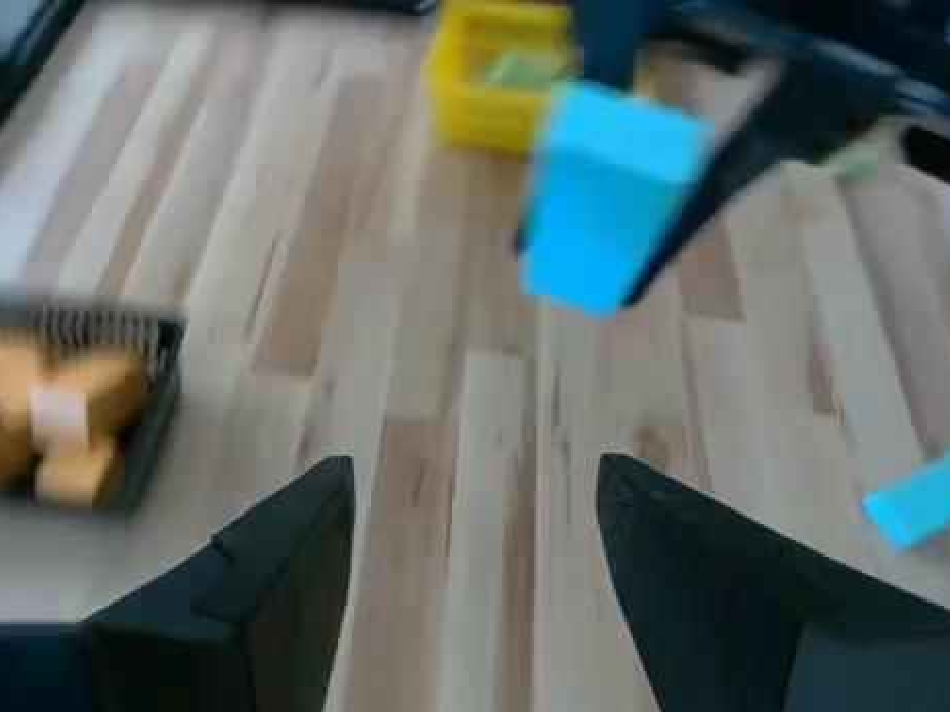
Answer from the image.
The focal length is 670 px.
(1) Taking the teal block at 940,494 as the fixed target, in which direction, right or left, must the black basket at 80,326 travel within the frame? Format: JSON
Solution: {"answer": "right"}
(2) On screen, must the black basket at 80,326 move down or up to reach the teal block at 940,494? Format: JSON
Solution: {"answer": "down"}
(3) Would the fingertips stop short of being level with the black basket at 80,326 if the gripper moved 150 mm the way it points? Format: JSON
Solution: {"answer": true}
